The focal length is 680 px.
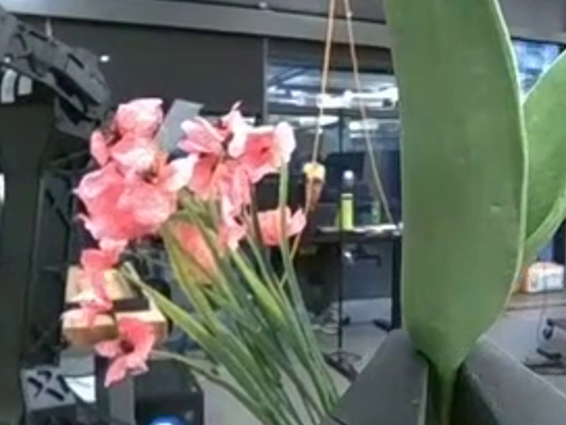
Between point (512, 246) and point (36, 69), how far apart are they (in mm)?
476

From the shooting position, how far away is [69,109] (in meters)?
0.526

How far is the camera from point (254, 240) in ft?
1.037

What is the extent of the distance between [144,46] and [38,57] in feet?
12.562

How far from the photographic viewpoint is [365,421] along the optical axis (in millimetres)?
72

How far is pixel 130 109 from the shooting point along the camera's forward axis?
0.329 m

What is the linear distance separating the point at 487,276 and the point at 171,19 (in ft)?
14.334

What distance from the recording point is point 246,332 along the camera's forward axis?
0.324 meters

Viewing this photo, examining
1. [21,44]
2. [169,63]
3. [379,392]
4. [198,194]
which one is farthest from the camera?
[169,63]

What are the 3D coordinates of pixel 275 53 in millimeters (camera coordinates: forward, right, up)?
(4519, -30, 1030)

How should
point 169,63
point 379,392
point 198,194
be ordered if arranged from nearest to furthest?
point 379,392 → point 198,194 → point 169,63

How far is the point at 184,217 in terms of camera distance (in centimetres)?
29.1

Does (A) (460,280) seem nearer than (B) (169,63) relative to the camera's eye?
Yes

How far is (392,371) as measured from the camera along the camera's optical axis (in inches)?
3.37

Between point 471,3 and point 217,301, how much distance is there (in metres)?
0.249

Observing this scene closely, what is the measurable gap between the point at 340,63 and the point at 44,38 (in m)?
4.317

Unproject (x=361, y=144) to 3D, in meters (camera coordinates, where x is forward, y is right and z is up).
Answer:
(4.762, 0.557, 0.472)

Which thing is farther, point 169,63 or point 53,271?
point 169,63

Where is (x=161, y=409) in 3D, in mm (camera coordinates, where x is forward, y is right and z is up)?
(2048, -353, -583)

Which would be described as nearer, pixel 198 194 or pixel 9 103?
pixel 198 194

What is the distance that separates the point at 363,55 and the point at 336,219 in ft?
3.970

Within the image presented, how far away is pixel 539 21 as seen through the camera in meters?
4.943

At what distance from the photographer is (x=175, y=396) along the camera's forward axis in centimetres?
207.0
